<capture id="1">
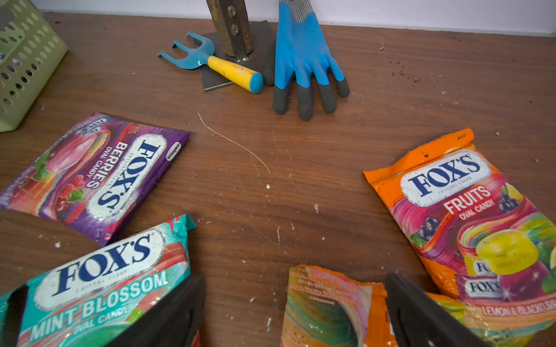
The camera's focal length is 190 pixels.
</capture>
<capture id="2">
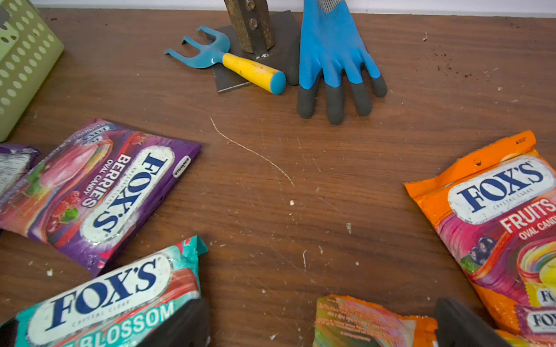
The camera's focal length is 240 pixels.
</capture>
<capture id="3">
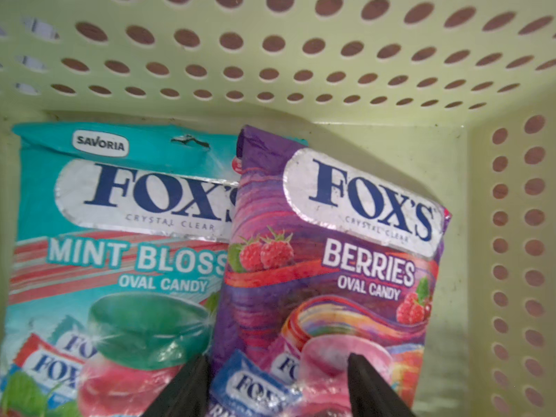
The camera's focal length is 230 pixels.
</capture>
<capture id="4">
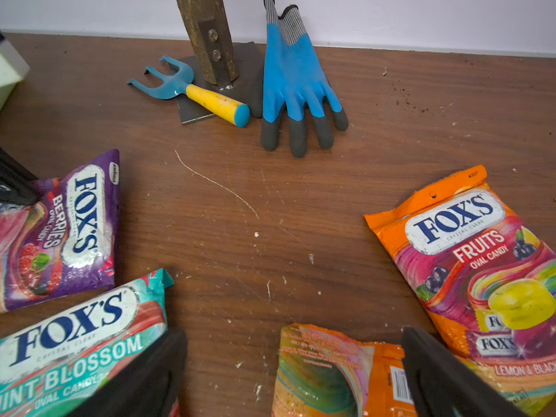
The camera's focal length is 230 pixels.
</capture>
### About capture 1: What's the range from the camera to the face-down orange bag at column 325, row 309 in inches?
Approximately 5.9 in

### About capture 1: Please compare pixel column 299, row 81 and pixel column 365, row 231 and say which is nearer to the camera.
Pixel column 365, row 231

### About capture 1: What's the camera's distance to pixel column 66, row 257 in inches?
Approximately 7.7 in

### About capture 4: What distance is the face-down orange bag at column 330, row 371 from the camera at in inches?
Approximately 6.3 in

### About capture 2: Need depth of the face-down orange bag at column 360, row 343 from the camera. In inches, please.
Approximately 6.1 in

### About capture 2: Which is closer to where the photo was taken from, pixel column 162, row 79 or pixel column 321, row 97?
Pixel column 321, row 97

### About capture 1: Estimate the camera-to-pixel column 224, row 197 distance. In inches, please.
Approximately 8.6 in

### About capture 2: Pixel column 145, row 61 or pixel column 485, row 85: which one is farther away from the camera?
Pixel column 145, row 61

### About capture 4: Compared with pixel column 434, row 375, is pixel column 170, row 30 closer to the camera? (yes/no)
No

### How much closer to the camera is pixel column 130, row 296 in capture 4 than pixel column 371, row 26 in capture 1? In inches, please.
7.6 in

